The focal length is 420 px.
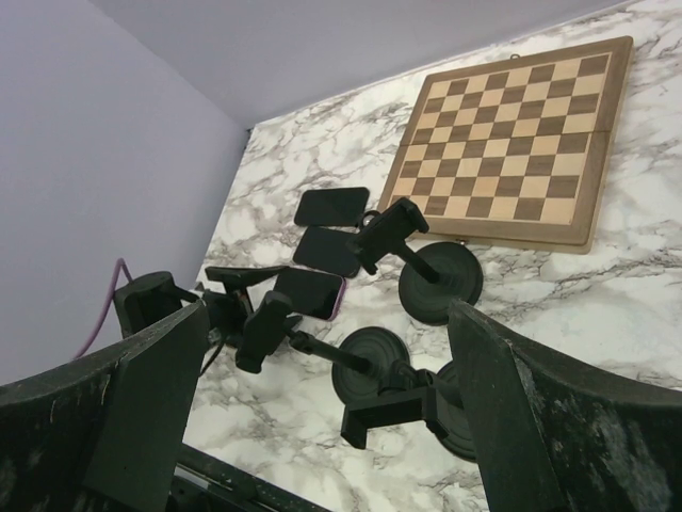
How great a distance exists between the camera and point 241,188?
36.73 inches

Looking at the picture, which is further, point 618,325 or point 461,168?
point 461,168

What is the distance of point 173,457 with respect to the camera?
0.119 metres

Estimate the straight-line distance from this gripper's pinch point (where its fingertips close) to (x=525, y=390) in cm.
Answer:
7.7

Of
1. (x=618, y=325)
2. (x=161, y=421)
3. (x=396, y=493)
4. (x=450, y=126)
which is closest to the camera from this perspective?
(x=161, y=421)

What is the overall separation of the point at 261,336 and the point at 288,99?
2.248 feet

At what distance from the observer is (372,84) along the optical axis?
2.658 ft

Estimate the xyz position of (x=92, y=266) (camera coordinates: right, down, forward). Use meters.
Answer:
(-0.466, 0.014, 0.768)

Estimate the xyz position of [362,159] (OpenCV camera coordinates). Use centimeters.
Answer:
(3.3, -17.3, 73.5)

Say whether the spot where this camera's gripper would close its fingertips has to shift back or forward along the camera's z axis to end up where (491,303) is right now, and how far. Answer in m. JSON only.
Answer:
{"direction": "forward", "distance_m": 0.345}

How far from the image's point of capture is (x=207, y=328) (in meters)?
0.152

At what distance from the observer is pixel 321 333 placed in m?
0.627

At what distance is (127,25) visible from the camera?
2.712 feet

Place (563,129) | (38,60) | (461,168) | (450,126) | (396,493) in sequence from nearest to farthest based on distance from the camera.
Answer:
(396,493)
(563,129)
(461,168)
(450,126)
(38,60)

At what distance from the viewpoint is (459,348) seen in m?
0.134

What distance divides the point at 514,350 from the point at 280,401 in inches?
22.40

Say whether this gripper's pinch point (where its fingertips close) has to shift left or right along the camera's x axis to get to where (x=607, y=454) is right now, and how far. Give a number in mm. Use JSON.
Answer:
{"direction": "right", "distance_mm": 44}

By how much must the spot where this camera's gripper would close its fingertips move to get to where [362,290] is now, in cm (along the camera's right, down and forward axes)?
(3.4, 2.8, 46.6)

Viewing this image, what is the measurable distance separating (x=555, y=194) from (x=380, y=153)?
1.041ft

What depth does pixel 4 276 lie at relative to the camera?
26.21 inches

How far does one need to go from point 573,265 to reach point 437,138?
0.271 meters

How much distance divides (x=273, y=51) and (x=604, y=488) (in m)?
0.880

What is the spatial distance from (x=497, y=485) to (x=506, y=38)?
72.0 cm

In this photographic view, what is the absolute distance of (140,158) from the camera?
2.779ft

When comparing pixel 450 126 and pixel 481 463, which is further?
pixel 450 126

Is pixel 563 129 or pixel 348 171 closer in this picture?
pixel 563 129

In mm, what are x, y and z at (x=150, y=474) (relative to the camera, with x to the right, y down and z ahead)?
(-49, 55, 106)
